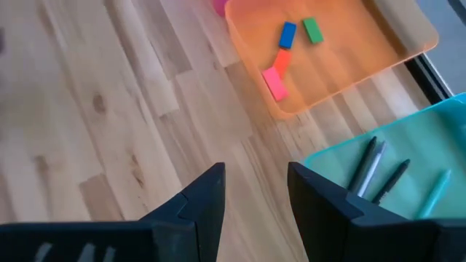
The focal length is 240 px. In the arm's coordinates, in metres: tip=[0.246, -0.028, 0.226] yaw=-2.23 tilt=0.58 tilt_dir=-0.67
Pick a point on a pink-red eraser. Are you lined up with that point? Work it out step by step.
Pink-red eraser: at (271, 75)
Where the gripper would land: (244, 180)
Error right in the image ≈ 0.043 m
Error up in the image ≈ 0.158 m
Image right, in the arm's axes = (cos(yaw), sin(yaw)) = (cos(-2.23), sin(-2.23)) = (-0.612, -0.790)
Image up, in the arm's axes = (-sin(yaw), cos(yaw)) = (0.790, -0.612)
Move = error right × image right + error up × image up = 0.043 × (-0.612, -0.790) + 0.158 × (0.790, -0.612) = (0.099, -0.131) m
New position = tip + move = (0.246, -0.028) + (0.099, -0.131) = (0.345, -0.159) m
Distance to move = √(0.099² + (-0.131)²) = 0.164 m
Lined up (within 0.02 m)? 0.164 ≥ 0.02, so no
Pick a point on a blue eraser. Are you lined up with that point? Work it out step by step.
Blue eraser: at (288, 32)
Where the gripper would land: (244, 180)
Error right in the image ≈ 0.074 m
Error up in the image ≈ 0.237 m
Image right, in the arm's axes = (cos(yaw), sin(yaw)) = (cos(-2.23), sin(-2.23)) = (-0.612, -0.790)
Image up, in the arm's axes = (-sin(yaw), cos(yaw)) = (0.790, -0.612)
Move = error right × image right + error up × image up = 0.074 × (-0.612, -0.790) + 0.237 × (0.790, -0.612) = (0.142, -0.204) m
New position = tip + move = (0.246, -0.028) + (0.142, -0.204) = (0.388, -0.232) m
Distance to move = √(0.142² + (-0.204)²) = 0.249 m
Lined up (within 0.02 m)? 0.249 ≥ 0.02, so no
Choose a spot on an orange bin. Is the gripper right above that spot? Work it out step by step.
Orange bin: at (379, 32)
Where the gripper would land: (244, 180)
Error right in the image ≈ 0.234 m
Error up in the image ≈ 0.248 m
Image right, in the arm's axes = (cos(yaw), sin(yaw)) = (cos(-2.23), sin(-2.23)) = (-0.612, -0.790)
Image up, in the arm's axes = (-sin(yaw), cos(yaw)) = (0.790, -0.612)
Move = error right × image right + error up × image up = 0.234 × (-0.612, -0.790) + 0.248 × (0.790, -0.612) = (0.053, -0.337) m
New position = tip + move = (0.246, -0.028) + (0.053, -0.337) = (0.299, -0.365) m
Distance to move = √(0.053² + (-0.337)²) = 0.341 m
Lined up (within 0.02 m)? 0.341 ≥ 0.02, so no
